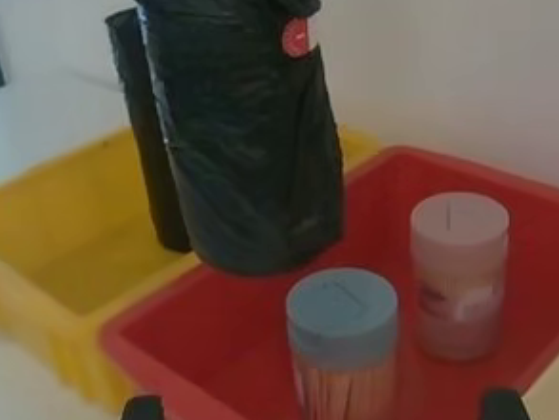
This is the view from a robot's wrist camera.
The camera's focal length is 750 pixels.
distance camera the surface at (464, 21)
A rough figure will do. Don't use digits.
fifty-one centimetres
Estimate the camera's range to the surface at (344, 262). A rough figure will do. Don't use digits.
forty-seven centimetres
What's the z-distance of the surface at (380, 230) from the camera? A rough figure will do. Don't use digits.
forty-nine centimetres
What's the as-the-crow-flies distance from the surface at (344, 262) to the surface at (546, 31)? A rough figure will do. Don't use digits.
nineteen centimetres
From the camera, how far is the surface at (10, 35)? A rough figure will do. Don't use digits.
one hundred centimetres
Estimate the distance from the camera to the surface at (168, 361). A rough figure will do. Don't use digits.
thirty-eight centimetres
How far from the camera would you say the surface at (546, 31) is? A rough figure will do. Don't use digits.
forty-seven centimetres
At what distance from the camera does the surface at (361, 380) appear? A rough figure will do. Don't use digits.
thirty-two centimetres
